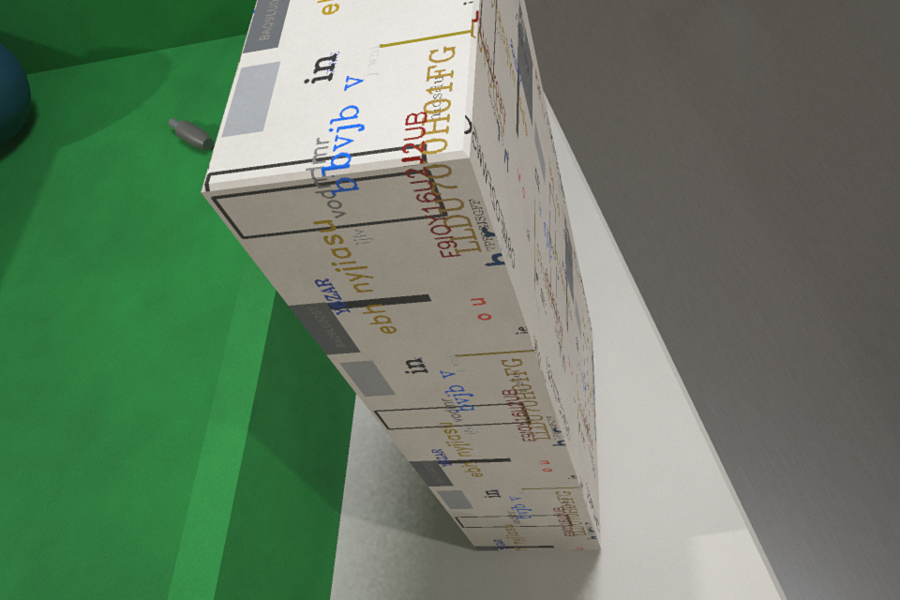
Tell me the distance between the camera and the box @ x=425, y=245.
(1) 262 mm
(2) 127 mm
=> 2
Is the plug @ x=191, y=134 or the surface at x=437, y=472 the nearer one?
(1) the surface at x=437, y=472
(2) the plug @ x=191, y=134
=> 1
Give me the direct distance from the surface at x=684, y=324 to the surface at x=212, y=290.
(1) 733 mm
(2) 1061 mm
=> 2
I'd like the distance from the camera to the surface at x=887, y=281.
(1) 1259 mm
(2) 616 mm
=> 1
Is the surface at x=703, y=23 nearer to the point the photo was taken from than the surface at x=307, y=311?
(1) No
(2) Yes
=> 1
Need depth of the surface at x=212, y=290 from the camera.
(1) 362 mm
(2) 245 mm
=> 1
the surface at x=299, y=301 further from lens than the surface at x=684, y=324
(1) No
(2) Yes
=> 1
